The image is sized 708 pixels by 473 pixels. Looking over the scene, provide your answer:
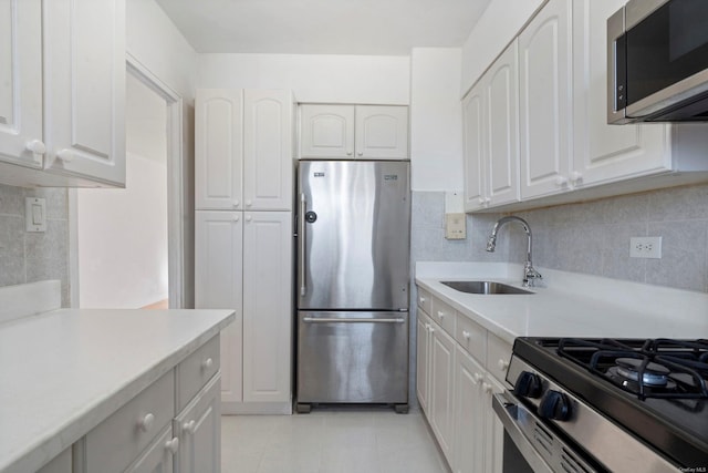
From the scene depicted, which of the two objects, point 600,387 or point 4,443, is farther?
point 600,387

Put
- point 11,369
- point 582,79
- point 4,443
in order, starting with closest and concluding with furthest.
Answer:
point 4,443 → point 11,369 → point 582,79

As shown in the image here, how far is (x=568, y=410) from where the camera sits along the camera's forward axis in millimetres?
735

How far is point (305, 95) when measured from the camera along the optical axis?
2.71m

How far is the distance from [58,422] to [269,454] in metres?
1.74

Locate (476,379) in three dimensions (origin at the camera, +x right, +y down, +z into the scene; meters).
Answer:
(0.47, 0.55, 1.39)

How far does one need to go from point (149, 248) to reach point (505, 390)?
621cm

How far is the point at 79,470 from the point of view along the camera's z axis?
2.04ft

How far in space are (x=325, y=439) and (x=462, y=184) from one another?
1.91 m

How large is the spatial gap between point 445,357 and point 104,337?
1443 millimetres

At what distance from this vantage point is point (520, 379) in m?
0.89

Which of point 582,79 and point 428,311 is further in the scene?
point 428,311

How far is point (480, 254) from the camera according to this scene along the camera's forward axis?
2602 millimetres

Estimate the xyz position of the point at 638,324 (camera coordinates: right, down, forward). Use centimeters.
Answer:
(95, 29, 121)

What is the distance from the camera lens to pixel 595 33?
118 cm

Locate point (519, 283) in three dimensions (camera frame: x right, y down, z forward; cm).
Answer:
(103, 29, 227)

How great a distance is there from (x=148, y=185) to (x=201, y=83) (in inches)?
150

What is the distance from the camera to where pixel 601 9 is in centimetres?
115

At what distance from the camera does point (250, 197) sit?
242 cm

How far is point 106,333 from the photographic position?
104 centimetres

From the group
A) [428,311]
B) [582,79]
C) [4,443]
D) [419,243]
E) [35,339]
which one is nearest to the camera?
[4,443]

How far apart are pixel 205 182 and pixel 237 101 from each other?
0.58m

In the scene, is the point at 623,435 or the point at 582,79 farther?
the point at 582,79
